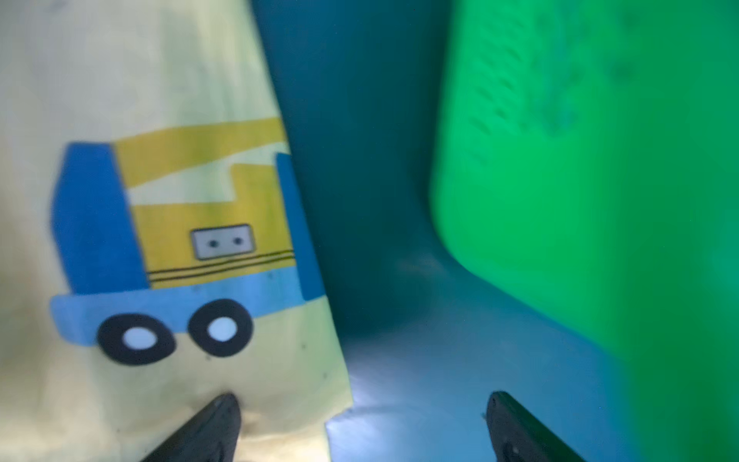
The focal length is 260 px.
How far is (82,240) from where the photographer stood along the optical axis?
7.7cm

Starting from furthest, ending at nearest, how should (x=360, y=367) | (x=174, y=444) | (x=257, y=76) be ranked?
(x=360, y=367)
(x=257, y=76)
(x=174, y=444)

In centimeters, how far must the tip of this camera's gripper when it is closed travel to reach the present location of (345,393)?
1.9

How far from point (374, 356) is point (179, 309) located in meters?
0.075

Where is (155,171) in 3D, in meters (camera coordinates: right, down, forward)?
(-0.068, -0.020, 0.084)

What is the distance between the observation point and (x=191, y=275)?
85 mm

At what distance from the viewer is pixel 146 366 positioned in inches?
3.44

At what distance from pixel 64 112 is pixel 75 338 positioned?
0.211ft

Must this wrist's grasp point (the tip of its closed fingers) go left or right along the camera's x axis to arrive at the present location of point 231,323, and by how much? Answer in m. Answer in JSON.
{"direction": "left", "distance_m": 0.047}

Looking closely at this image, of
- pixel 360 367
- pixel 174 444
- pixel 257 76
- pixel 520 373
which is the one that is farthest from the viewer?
pixel 520 373

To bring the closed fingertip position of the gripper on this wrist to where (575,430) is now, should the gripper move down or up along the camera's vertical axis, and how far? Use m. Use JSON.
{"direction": "down", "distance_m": 0.056}

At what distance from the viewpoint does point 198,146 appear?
8.6 cm

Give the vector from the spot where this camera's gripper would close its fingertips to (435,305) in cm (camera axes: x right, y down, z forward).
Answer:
(3.1, -2.1, 2.2)

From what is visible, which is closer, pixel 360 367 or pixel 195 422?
pixel 195 422

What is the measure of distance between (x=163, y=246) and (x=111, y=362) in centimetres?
4.0

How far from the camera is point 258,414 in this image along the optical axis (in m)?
0.096

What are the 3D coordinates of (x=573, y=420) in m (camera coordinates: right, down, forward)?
(0.120, 0.099, 0.149)

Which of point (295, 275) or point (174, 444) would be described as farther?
point (295, 275)

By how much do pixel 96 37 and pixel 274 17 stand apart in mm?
52

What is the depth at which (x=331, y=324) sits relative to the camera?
10.2 cm

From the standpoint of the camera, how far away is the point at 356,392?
110 mm

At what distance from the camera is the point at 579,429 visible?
0.496 ft

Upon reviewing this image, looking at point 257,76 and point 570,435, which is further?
point 570,435

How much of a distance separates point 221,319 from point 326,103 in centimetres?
8.1

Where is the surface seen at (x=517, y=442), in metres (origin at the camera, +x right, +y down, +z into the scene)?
(0.041, 0.052, 0.070)

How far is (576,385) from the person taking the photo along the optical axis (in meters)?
0.146
